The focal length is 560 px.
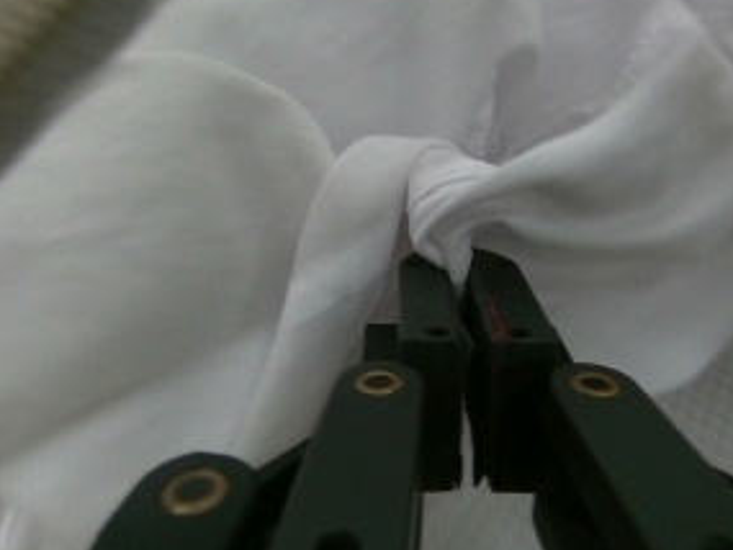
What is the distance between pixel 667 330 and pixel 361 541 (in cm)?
10.6

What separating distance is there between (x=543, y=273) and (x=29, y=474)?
118mm

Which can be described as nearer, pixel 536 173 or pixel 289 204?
pixel 536 173

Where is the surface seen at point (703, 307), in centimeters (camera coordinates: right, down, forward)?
(8.0, 0.8, 12.8)

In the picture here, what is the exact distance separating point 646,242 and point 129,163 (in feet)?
0.431

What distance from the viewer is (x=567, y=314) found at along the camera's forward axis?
126mm

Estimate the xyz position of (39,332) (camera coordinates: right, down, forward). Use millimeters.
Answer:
(-74, 13, 131)

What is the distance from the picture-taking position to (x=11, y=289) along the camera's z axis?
0.457ft

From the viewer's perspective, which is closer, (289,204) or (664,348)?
(664,348)

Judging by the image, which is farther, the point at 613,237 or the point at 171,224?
the point at 171,224

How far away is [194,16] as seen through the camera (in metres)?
0.167

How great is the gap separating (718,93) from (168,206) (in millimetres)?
139

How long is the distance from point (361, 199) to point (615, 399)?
0.229ft

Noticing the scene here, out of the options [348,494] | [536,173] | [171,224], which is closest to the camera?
[348,494]

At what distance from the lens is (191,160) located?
155mm

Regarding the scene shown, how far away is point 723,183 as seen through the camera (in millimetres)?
125

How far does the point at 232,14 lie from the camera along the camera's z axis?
0.166m

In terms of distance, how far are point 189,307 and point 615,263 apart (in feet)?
0.335

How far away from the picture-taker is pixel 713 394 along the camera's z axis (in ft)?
0.428

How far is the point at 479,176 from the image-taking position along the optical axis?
0.352ft

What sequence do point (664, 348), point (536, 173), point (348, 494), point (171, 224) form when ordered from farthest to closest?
point (171, 224) → point (664, 348) → point (536, 173) → point (348, 494)

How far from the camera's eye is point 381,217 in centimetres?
11.7

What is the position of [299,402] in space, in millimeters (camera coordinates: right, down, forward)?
(-12, 24, 106)
